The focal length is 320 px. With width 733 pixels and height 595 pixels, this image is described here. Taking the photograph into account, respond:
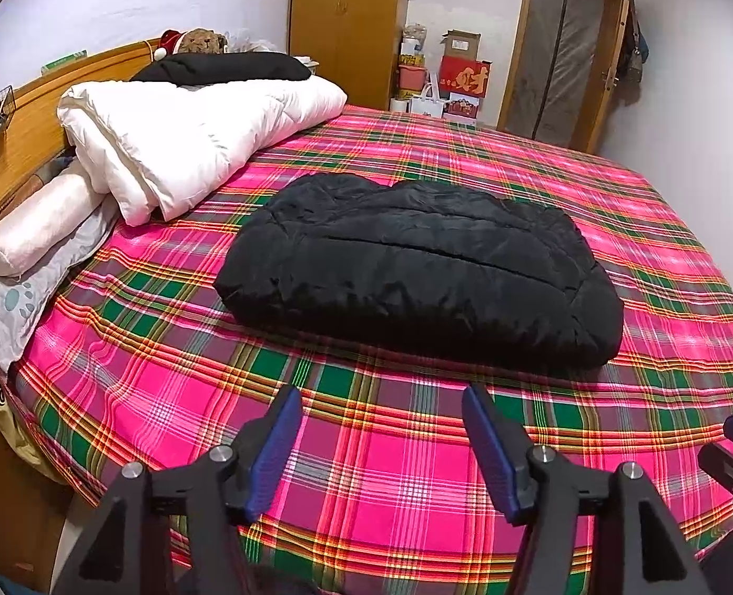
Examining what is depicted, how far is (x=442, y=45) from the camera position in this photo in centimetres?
195.2

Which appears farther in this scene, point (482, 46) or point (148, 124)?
point (482, 46)

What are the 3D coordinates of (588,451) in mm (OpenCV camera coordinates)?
(247, 172, 267)

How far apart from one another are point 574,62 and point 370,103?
1994 millimetres

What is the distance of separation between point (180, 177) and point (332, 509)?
0.579m

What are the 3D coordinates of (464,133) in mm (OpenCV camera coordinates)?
(349, -603, 1030)

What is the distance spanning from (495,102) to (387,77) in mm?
985

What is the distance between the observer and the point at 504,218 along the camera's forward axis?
371 mm

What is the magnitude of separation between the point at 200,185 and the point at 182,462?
50.2 centimetres

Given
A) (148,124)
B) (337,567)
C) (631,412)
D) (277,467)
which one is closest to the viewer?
(277,467)

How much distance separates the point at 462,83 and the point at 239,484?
2.770 m

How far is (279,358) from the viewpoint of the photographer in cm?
34.5

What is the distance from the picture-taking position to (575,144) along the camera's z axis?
7.373 ft

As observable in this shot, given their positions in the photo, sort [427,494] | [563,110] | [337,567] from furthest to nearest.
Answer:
[563,110] > [427,494] > [337,567]

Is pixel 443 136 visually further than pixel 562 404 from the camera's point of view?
Yes

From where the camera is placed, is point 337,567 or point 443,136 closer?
point 337,567

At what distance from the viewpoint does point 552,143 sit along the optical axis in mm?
2526

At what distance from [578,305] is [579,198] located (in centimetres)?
61.8

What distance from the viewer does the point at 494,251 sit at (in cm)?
32.4

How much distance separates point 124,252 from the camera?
457mm

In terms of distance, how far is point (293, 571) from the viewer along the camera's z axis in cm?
19.0

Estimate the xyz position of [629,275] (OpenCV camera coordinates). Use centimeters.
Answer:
(53.2, -4.9, 49.5)

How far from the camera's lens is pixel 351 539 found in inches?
8.50
